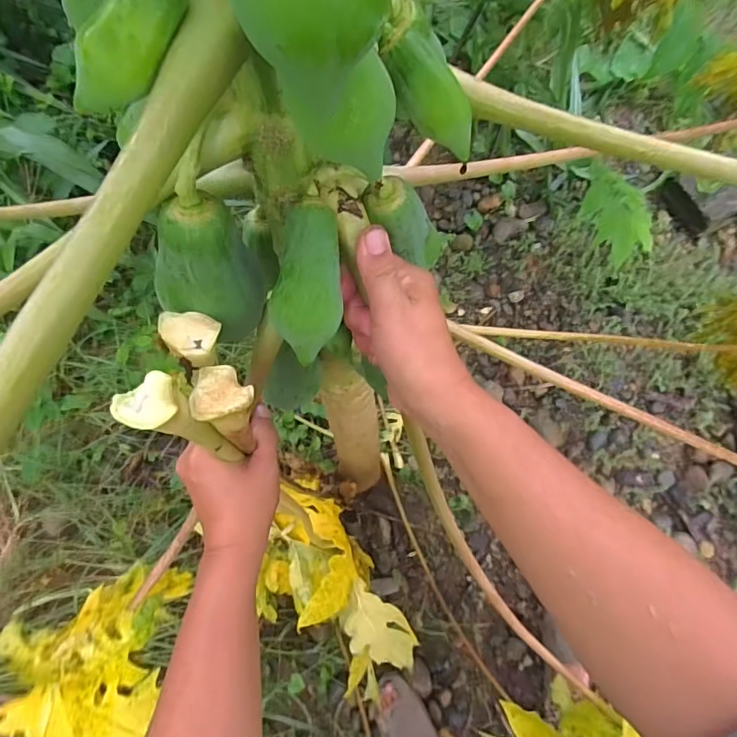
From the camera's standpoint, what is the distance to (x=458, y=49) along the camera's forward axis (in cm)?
136.8

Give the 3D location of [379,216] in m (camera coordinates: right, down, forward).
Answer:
(0.007, -0.094, 0.300)

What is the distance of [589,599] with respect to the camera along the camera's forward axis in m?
0.258

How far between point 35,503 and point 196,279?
129.4 cm

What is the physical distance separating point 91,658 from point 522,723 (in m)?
0.561

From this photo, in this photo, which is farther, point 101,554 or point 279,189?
point 101,554

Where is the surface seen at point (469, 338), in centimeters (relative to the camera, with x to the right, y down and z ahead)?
(9.2, -2.7, 44.5)

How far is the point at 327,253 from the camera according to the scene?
273mm

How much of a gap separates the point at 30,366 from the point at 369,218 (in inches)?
8.42

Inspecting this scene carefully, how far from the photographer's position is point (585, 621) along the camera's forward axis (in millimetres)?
261

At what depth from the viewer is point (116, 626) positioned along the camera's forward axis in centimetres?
54.4

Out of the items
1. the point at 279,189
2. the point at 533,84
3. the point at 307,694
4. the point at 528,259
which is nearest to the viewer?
the point at 279,189

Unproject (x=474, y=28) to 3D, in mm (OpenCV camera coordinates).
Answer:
(287, -921, 1317)

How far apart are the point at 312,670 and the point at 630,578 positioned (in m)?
1.070

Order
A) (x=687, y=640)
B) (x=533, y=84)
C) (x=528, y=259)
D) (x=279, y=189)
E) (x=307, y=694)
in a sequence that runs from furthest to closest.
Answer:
(x=528, y=259) > (x=533, y=84) > (x=307, y=694) > (x=279, y=189) > (x=687, y=640)

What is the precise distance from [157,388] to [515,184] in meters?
1.562

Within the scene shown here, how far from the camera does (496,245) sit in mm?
1501

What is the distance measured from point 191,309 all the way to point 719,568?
1.371 m

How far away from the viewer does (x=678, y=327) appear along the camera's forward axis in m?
1.333

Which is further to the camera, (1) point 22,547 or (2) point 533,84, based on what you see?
(2) point 533,84

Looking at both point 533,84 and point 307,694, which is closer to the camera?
point 307,694

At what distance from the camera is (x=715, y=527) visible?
1.171 metres

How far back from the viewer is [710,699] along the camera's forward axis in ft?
0.757
